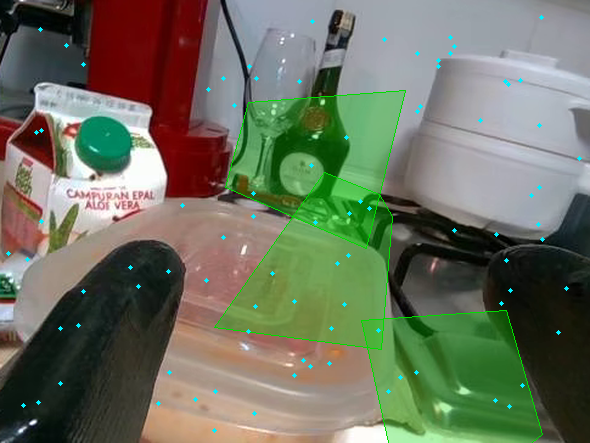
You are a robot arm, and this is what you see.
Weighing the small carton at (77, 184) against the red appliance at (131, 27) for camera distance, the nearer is the small carton.
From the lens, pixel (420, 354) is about 28.3 cm away.
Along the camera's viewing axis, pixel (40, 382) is 5.6 cm out.
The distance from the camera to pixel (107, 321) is 6.7 cm.
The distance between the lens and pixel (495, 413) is 24.5 cm.
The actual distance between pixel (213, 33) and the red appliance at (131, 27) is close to 12.7 cm.
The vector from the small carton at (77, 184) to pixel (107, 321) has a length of 20.5 cm.
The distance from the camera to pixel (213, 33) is 57.3 cm.
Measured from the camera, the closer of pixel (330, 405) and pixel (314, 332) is pixel (330, 405).
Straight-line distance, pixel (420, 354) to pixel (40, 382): 25.5 cm.
